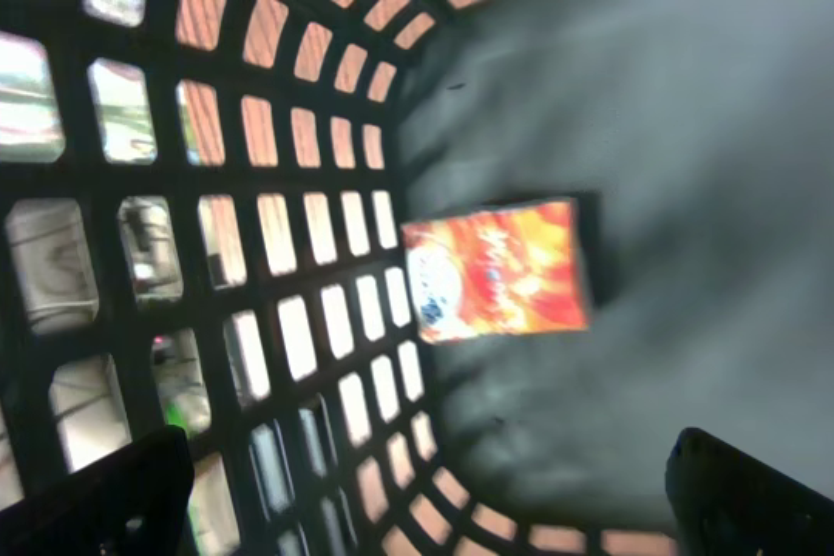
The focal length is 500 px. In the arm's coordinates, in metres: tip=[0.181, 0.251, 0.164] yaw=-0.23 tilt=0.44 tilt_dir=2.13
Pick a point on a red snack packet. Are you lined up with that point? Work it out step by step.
Red snack packet: pixel (494, 278)
Where the gripper would land: (515, 319)
Gap right in the picture: about -0.009 m
Gap up in the picture: about 0.016 m
Picture right, in the arm's axes = (cos(yaw), sin(yaw)) = (cos(-0.23), sin(-0.23)) = (0.974, -0.228)
Picture up, in the arm's axes = (-sin(yaw), cos(yaw)) = (0.228, 0.974)
Move = gap right * picture right + gap up * picture up = -0.009 * (0.974, -0.228) + 0.016 * (0.228, 0.974) = (-0.005, 0.018) m
New position = tip + move = (0.181, 0.251) + (-0.005, 0.018) = (0.176, 0.269) m
Length of the move = sqrt((-0.005)^2 + 0.018^2) = 0.019 m
Lined up (within 0.02 m)? 0.019 < 0.02, so yes
